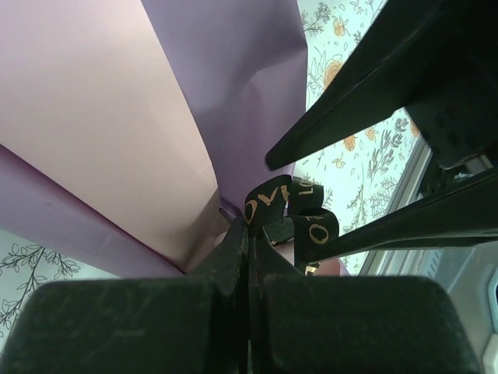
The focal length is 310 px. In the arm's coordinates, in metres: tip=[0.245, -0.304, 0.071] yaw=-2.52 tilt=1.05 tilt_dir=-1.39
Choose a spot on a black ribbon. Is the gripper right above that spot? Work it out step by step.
Black ribbon: at (305, 227)
Going straight down, the gripper lands at: (248, 226)
Gap right in the image ≈ 0.015 m
Gap up in the image ≈ 0.000 m
Image right, in the arm's axes = (cos(yaw), sin(yaw)) = (cos(-2.52), sin(-2.52)) = (-0.813, -0.582)
Image up, in the arm's axes = (-sin(yaw), cos(yaw)) = (0.582, -0.813)
Move = gap right × image right + gap up × image up = 0.015 × (-0.813, -0.582) + 0.000 × (0.582, -0.813) = (-0.012, -0.009) m
New position = tip + move = (0.245, -0.304) + (-0.012, -0.009) = (0.233, -0.313) m
Distance to move = √((-0.012)² + (-0.009)²) = 0.015 m
Lined up (within 0.02 m)? 0.015 < 0.02, so yes
